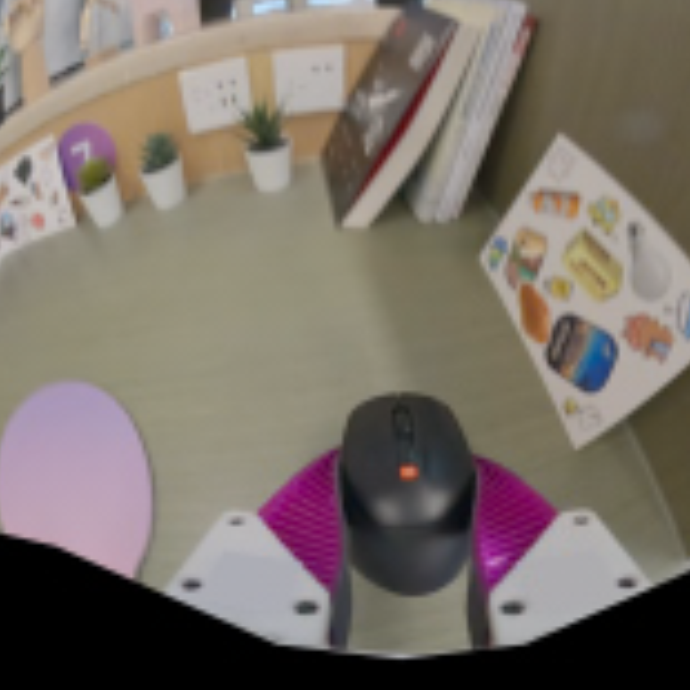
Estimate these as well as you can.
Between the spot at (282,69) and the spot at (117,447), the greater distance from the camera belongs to the spot at (282,69).
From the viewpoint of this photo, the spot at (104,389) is 31 cm away.
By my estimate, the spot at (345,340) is 32 cm from the camera.
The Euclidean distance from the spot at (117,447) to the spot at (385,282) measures 28 cm.
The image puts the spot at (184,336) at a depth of 34 cm.
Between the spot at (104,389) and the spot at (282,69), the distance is 41 cm.
